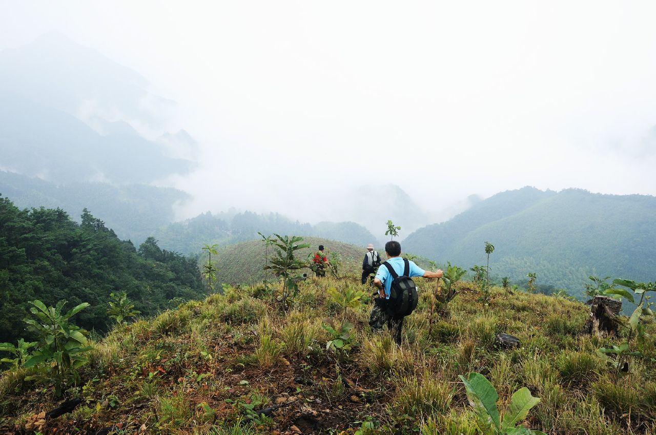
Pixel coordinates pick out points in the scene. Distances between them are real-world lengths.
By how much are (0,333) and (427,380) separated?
2536 centimetres

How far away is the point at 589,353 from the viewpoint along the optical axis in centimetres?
430

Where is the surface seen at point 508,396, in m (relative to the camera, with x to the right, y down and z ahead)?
(2.01, 2.00, 2.95)

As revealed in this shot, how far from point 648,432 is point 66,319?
6.71m

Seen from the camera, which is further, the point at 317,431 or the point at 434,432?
the point at 317,431

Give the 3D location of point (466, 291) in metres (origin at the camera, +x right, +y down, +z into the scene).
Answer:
(5.38, 2.90, 10.28)

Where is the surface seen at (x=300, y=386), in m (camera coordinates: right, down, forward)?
(-0.36, 2.23, 3.48)

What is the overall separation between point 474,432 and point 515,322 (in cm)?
559

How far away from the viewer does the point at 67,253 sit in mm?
30094

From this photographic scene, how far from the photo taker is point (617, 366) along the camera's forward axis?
323 centimetres

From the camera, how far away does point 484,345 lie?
16.1ft

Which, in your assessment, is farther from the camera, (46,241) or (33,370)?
(46,241)

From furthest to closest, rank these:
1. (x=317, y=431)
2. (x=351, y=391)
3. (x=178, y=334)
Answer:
(x=178, y=334)
(x=351, y=391)
(x=317, y=431)

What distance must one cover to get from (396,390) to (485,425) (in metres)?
1.93

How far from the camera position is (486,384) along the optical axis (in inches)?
55.6

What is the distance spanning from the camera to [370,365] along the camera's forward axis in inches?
148

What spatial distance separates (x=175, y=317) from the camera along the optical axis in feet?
19.5

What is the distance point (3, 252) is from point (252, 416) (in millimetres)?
31581

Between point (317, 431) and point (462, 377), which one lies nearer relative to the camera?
point (462, 377)

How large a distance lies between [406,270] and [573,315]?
278 inches

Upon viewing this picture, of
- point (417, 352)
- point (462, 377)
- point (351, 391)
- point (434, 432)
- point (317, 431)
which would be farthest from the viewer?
point (417, 352)

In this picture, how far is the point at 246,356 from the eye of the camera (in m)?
4.11

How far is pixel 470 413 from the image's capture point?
2.37 m
